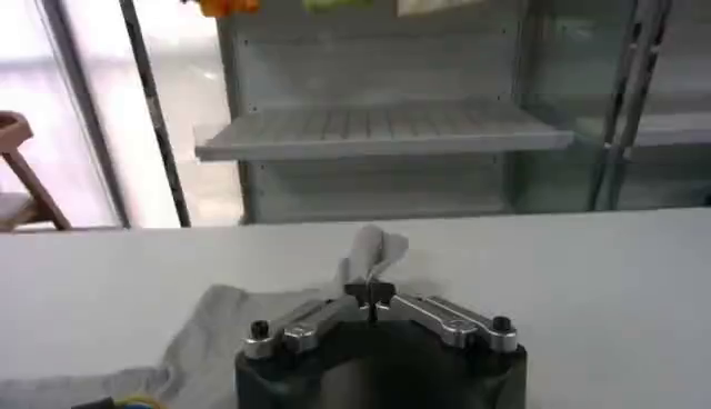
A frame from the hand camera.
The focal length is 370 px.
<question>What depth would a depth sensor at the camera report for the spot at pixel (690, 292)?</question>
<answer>0.255 meters</answer>
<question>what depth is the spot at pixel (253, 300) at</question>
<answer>0.247 meters</answer>
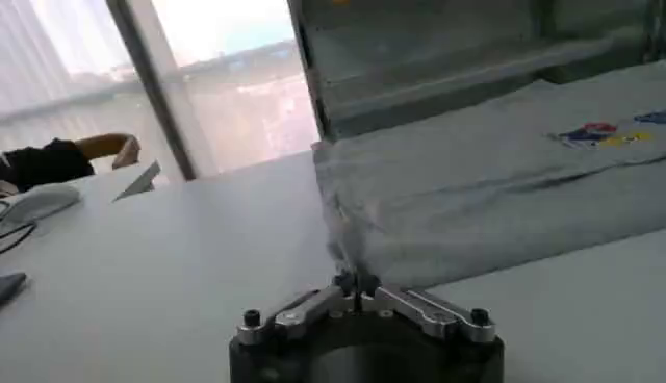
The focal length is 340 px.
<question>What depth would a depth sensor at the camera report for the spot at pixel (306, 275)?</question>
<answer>0.261 meters</answer>
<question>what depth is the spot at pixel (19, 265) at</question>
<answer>0.393 meters</answer>
